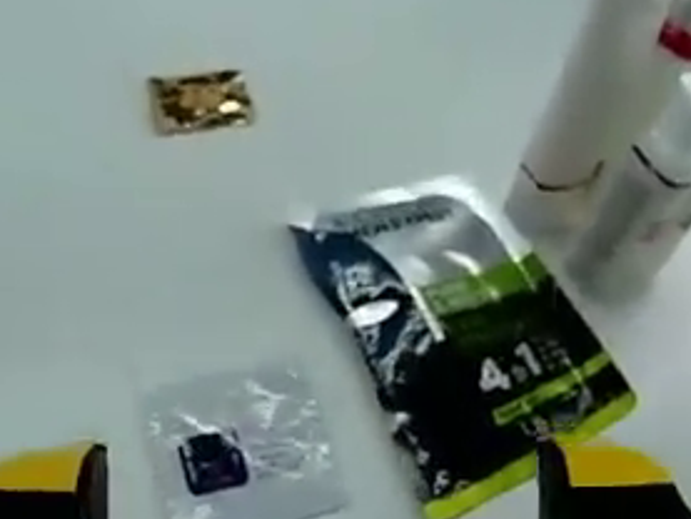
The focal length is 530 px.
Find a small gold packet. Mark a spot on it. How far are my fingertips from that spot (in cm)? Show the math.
Where the fingertips would meet: pixel (296, 427), depth ~ 12.4 cm
Small gold packet: pixel (198, 101), depth ~ 32.1 cm
Ahead = object depth - fingertip depth = 32.1 - 12.4 = 19.7 cm
Right of the fingertips ~ -6.5 cm
Down from the fingertips ~ -12.7 cm
Straight-line distance = sqrt(ahead**2 + right**2 + down**2) = sqrt(19.7**2 + (-6.5)**2 + (-12.7)**2) = 24.3 cm
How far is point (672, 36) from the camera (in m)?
0.198
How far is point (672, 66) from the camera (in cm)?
20.1
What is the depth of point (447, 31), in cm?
43.9
